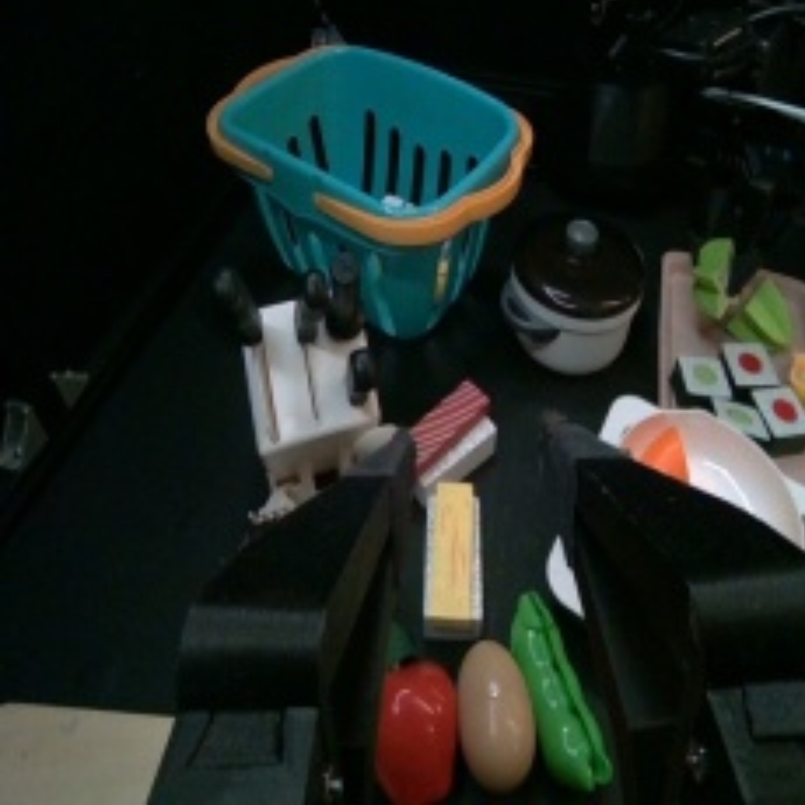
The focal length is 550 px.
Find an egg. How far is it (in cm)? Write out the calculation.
Location: (498, 715)
Opposite edges: (460, 717), (533, 717)
Size in the image = 533 - 460 = 73 px
Real size ≈ 4.2 cm
Depth = focal length * real size / size in the image = 550 * 4.2 / 73 = 31.6 cm
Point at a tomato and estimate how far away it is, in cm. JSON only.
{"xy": [418, 736], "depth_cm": 29.6}
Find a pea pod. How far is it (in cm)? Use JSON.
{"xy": [561, 687], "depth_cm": 32.0}
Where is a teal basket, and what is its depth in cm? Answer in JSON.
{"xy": [365, 155], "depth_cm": 64.9}
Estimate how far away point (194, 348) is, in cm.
52.8
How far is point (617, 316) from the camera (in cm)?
47.6
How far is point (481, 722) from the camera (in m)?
0.305
